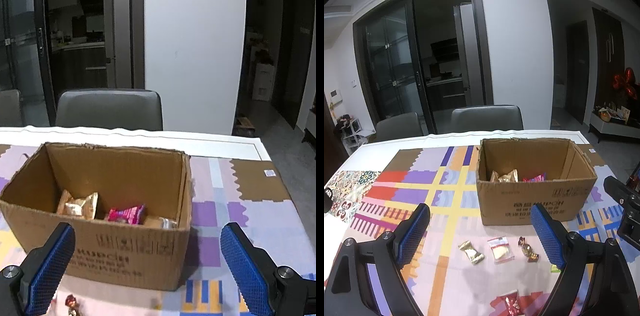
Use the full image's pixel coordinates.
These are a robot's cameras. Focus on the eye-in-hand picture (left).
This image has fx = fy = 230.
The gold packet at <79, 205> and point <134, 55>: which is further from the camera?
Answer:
Between the gold packet at <79, 205> and point <134, 55>, the one lying at greater depth is point <134, 55>.
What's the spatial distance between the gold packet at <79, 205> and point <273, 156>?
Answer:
The 3D distance between the gold packet at <79, 205> and point <273, 156> comes to 200.9 cm.
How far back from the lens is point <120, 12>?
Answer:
Point <120, 12> has a depth from the camera of 126.6 cm.
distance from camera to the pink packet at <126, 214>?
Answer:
The estimated depth of the pink packet at <126, 214> from the camera is 36.9 cm.
